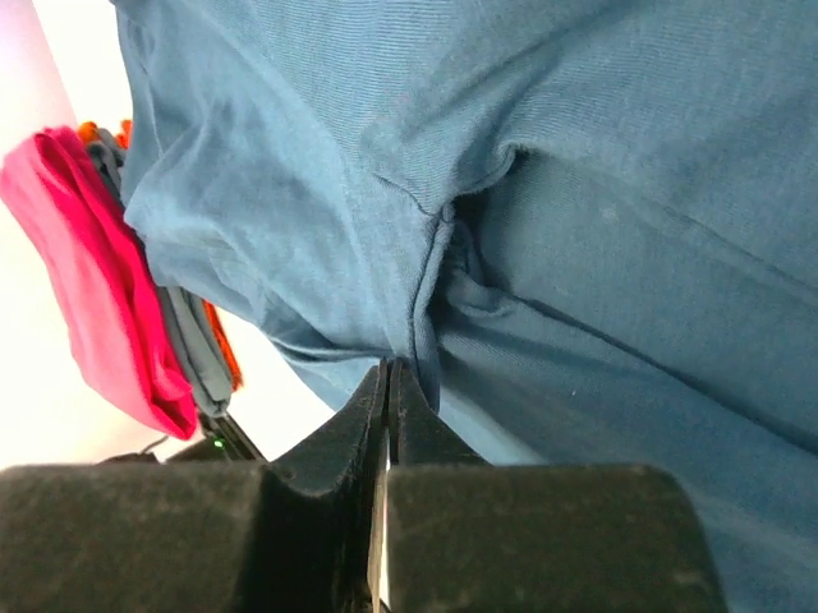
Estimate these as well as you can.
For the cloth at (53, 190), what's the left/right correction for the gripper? Left 20.6 centimeters.
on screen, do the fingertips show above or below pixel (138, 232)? Below.
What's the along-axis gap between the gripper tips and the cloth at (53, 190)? 16.4 centimeters.
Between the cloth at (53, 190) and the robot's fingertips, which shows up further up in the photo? The cloth at (53, 190).
